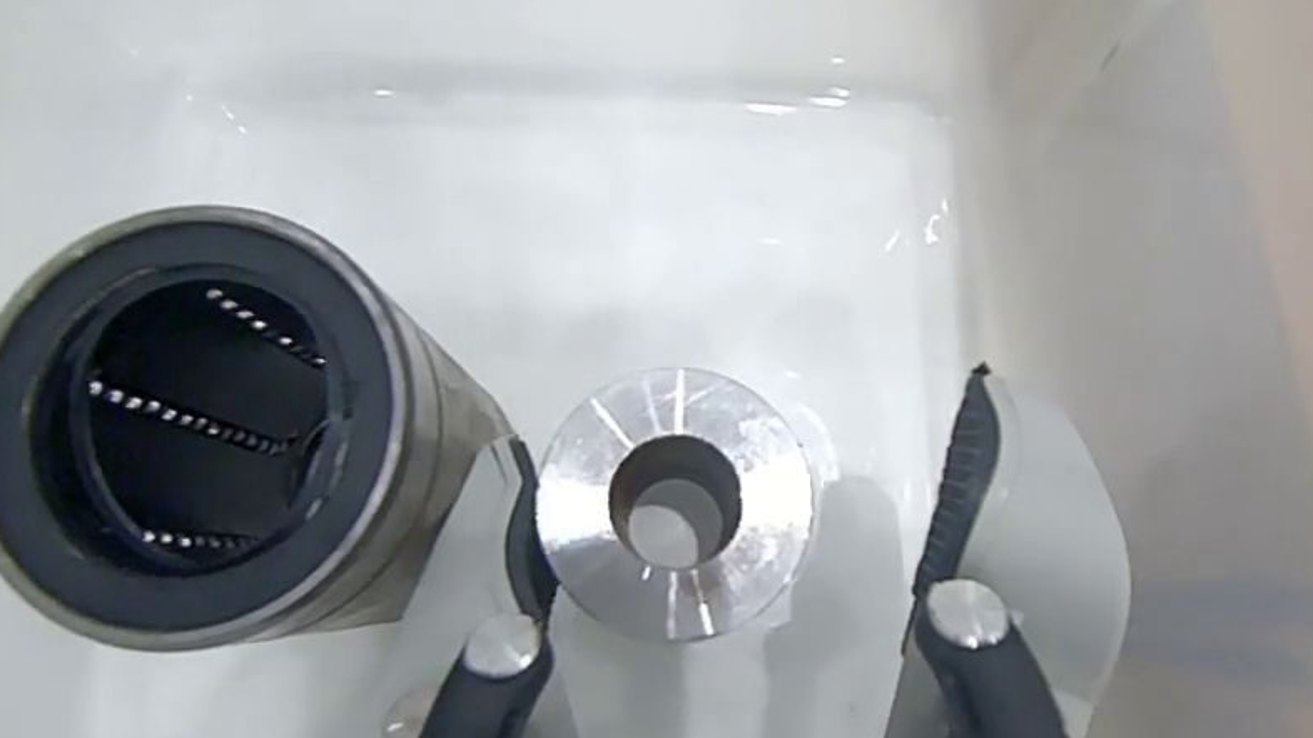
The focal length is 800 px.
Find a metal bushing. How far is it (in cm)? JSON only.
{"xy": [206, 439], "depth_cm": 11.7}
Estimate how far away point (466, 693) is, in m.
0.083
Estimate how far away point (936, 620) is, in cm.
8.9
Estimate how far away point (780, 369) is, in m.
0.167
